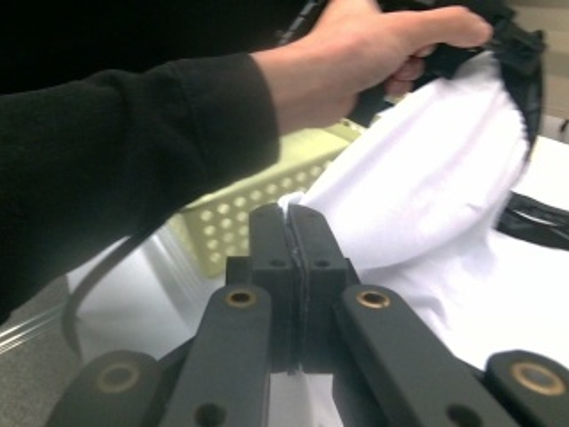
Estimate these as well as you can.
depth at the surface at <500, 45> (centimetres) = 25.7
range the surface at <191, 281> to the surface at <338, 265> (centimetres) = 28.5
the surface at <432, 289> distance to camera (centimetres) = 31.3
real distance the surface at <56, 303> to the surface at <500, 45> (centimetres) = 140.5
